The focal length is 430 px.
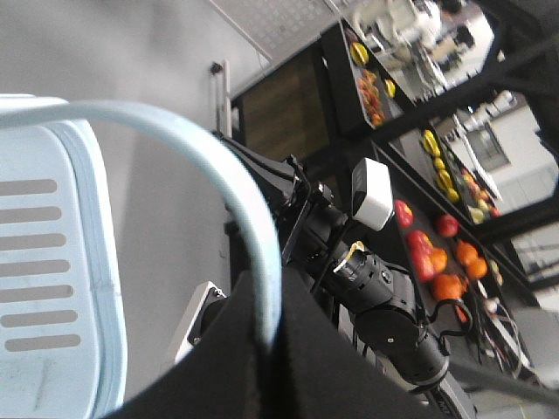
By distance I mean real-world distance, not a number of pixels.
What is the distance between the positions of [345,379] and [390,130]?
1.526 meters

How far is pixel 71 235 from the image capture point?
261 millimetres

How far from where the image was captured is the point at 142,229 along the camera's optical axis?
5.127ft

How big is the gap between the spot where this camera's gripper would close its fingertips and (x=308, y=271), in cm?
28.3

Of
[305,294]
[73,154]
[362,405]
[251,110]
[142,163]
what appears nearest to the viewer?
[362,405]

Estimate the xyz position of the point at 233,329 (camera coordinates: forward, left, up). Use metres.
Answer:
(0.087, 0.007, -0.027)

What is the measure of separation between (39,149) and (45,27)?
1627mm

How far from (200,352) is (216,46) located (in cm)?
272.6

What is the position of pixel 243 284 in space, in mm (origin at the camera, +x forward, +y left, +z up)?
(106, 6, -22)

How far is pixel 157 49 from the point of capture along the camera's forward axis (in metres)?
2.112

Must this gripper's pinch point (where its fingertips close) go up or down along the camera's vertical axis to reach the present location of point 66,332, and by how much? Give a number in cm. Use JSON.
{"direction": "down", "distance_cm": 6.3}

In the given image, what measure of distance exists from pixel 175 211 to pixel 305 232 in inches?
55.37

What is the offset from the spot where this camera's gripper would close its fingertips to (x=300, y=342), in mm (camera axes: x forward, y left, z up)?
(-37, -6, 1)

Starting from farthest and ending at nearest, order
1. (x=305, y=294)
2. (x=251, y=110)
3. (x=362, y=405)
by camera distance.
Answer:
(x=251, y=110), (x=305, y=294), (x=362, y=405)

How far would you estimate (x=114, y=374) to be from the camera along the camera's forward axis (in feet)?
0.978

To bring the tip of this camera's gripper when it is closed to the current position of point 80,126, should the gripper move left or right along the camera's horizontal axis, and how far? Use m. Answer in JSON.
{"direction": "left", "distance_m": 0.108}

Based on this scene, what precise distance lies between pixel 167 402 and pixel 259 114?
2.112m

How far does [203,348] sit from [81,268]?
0.220 meters

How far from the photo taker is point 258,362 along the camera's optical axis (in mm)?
91

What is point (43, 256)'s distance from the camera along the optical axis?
0.893 ft

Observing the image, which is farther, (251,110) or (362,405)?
(251,110)

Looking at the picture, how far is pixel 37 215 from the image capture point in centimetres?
25.8

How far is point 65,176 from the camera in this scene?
0.246 m

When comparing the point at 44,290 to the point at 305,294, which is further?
the point at 44,290

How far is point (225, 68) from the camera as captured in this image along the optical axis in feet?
8.028

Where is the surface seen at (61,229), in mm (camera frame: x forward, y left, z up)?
(261, 125, -22)

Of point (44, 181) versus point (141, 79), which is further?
point (141, 79)
